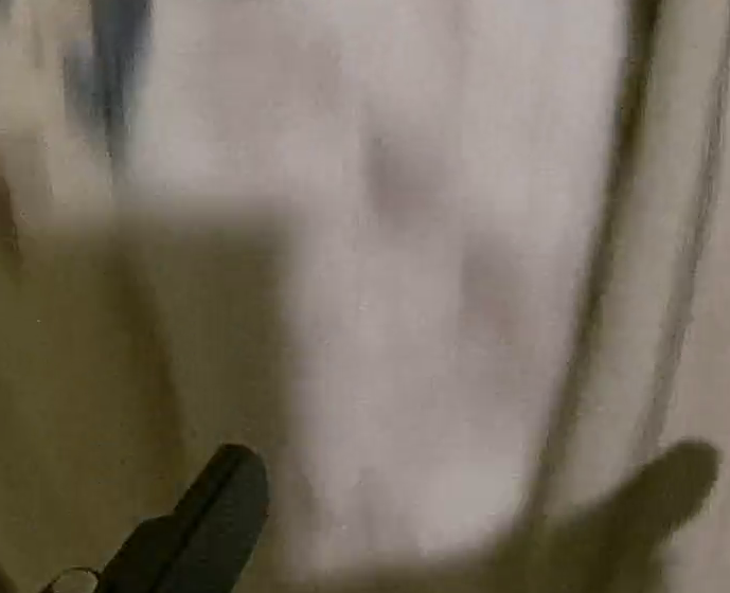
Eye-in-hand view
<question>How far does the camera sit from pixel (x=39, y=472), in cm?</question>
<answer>Roughly 15.1 centimeters.</answer>
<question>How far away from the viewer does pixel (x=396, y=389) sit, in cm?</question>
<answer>14.4 centimeters, roughly.</answer>
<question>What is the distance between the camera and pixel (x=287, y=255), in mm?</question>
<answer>146 millimeters or so.</answer>
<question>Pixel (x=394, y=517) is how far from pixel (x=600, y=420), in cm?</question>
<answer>I'd say 5.2 centimeters.</answer>
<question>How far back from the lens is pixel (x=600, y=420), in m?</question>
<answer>I'd say 0.137 meters.</answer>
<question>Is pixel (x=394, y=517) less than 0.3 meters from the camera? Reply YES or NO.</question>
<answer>YES</answer>
